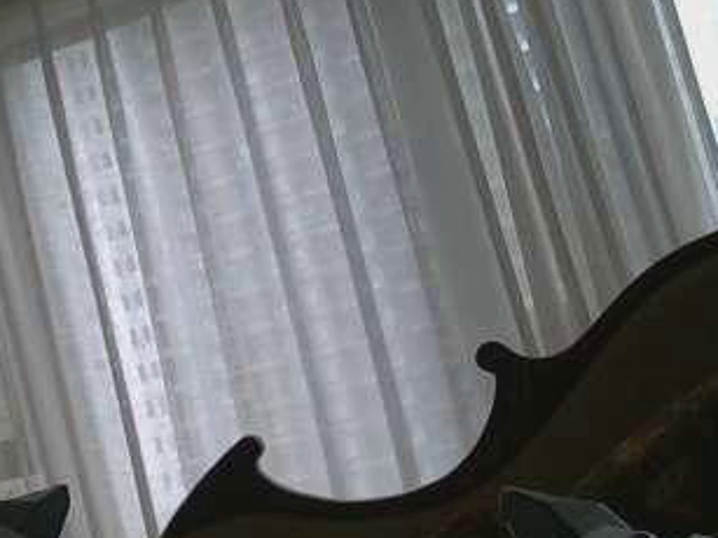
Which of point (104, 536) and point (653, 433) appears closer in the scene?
point (653, 433)

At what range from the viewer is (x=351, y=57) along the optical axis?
2.518m

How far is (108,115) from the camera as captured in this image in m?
2.620

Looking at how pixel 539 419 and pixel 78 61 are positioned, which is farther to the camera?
pixel 78 61

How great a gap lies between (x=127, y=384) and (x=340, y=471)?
658 millimetres

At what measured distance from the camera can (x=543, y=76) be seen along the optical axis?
2.453 meters

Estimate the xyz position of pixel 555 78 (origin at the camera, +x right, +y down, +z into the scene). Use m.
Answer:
(0.498, -0.491, 2.443)

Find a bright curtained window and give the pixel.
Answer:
(440,148)

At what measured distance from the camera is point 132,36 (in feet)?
8.607

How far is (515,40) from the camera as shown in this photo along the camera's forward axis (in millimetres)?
2468

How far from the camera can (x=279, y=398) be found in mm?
2494

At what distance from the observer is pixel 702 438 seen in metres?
1.526

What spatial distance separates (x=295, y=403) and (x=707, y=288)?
1.146 metres

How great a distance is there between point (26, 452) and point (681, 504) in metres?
1.871

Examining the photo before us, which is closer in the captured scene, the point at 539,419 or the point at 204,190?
the point at 539,419

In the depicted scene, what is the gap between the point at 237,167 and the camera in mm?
2551

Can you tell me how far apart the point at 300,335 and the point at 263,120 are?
23.99 inches

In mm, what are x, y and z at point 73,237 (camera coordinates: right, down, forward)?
(-845, -94, 2623)
